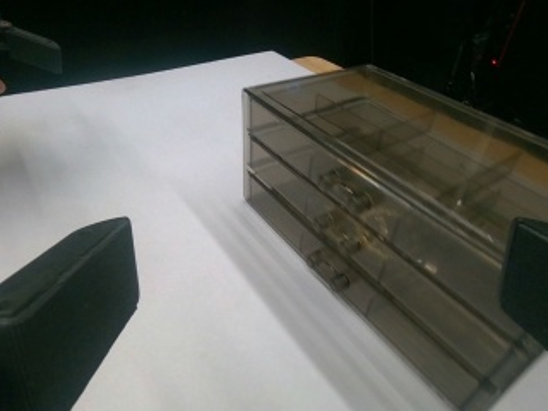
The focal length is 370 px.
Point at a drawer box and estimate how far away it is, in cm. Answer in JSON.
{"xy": [394, 178], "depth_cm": 19.2}
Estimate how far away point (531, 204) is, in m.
0.238
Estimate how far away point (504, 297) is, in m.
0.088
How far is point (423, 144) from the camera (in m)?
0.298
